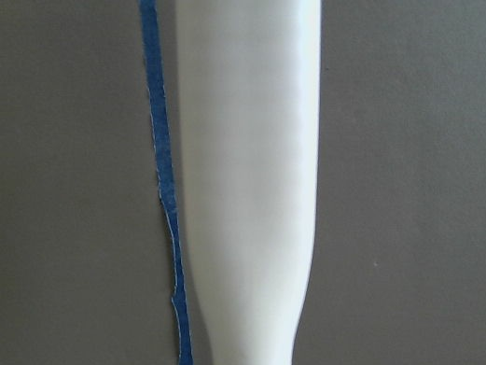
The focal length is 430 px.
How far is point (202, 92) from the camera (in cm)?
11.4
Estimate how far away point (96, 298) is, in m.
0.280
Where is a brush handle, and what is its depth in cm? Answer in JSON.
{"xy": [247, 51], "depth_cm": 10.9}
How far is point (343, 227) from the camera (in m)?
0.260
